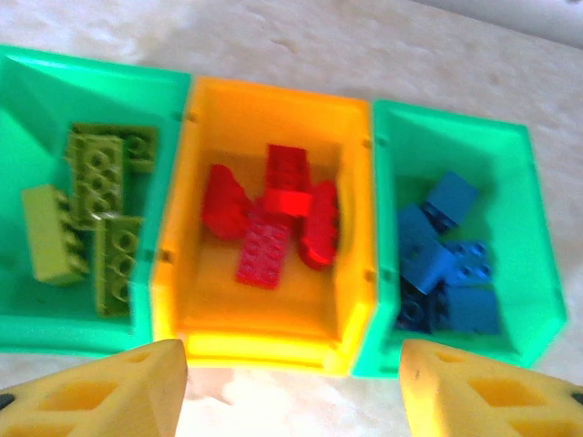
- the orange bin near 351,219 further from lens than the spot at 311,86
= No
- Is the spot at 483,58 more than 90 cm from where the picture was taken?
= No
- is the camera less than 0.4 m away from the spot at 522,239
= Yes
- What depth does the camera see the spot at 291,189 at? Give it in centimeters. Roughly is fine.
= 25
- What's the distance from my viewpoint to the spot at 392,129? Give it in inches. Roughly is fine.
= 10
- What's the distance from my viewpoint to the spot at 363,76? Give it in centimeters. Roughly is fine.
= 36
